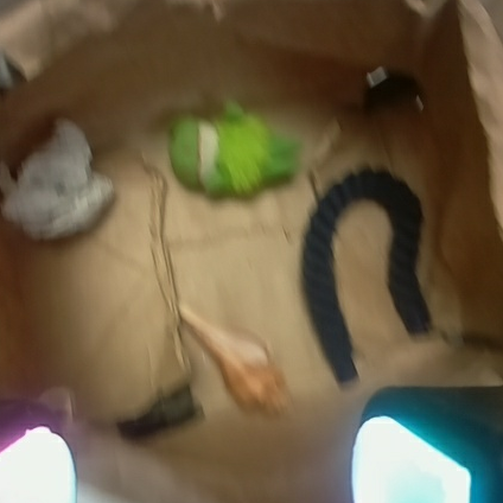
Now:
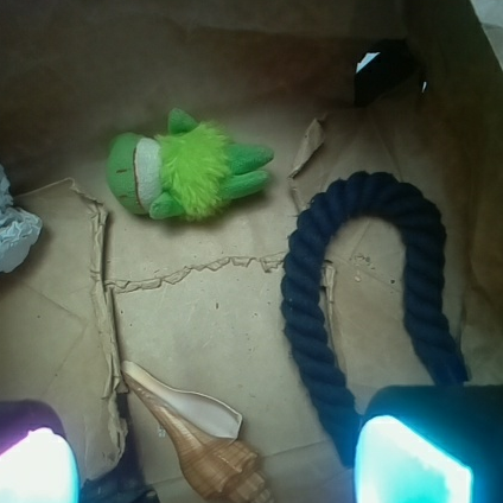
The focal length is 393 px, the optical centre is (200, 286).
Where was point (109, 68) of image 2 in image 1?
[181, 62]
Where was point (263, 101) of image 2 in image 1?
[294, 99]
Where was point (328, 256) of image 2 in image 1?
[336, 229]
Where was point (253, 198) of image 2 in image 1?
[280, 179]
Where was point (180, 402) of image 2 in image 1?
[223, 335]
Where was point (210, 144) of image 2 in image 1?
[256, 133]
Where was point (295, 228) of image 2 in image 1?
[316, 207]
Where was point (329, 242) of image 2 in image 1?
[337, 218]
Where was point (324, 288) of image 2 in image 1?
[332, 253]
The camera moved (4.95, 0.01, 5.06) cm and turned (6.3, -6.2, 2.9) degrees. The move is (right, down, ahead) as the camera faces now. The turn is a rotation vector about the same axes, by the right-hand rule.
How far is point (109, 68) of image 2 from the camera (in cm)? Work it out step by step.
Same point in image 1: (181, 62)
Lens distortion: too large to triangulate
Estimated depth: about 17.7 cm
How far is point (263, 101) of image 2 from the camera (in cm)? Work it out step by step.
Same point in image 1: (294, 99)
Lens distortion: small
Corrected for the turn = (294, 99) rotated by (-6.3, 6.2, -2.9) degrees = (326, 139)
Disparity in x = 326 - 263 = 63 px
Pixels from centre = 326 - 200 = 126 px
Depth = (focal length * move right - pixels from centre * move ahead) / disparity = (393 * 4.95 - 126 * 5.06) / 63 = (1945.35 - 637.56) / 63 = 1307.79 / 63 = 20.8 cm
